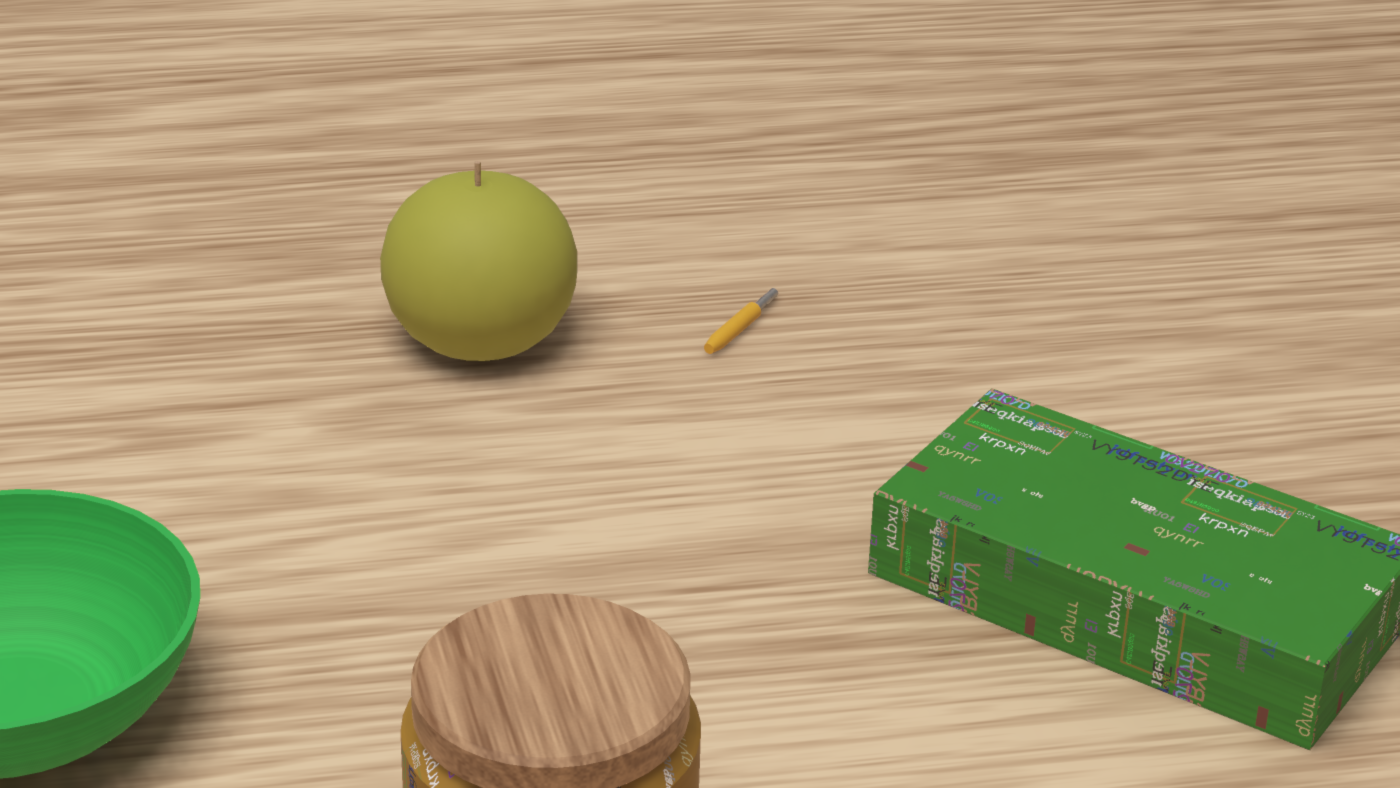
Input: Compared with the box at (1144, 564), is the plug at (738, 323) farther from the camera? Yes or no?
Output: yes
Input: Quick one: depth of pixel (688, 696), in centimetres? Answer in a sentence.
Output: It's roughly 82.1 cm from the lens.
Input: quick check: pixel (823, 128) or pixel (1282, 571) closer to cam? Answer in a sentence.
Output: The closer one is pixel (1282, 571).
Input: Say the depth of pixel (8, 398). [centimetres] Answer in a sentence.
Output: It's roughly 112.6 cm from the lens.
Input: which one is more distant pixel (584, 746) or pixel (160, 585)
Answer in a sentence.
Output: My answer is pixel (160, 585).
